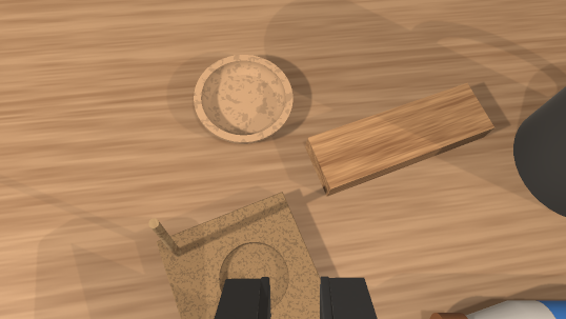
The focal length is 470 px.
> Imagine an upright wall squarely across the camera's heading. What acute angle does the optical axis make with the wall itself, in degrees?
21
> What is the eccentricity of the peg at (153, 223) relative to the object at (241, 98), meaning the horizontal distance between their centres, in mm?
100
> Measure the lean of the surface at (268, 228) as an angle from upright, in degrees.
90
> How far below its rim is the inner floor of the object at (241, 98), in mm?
9
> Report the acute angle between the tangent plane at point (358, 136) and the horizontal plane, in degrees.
0
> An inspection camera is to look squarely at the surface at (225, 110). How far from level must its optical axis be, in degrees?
90
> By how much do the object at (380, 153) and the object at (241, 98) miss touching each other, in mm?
17
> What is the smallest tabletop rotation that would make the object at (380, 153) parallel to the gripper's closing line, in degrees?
21
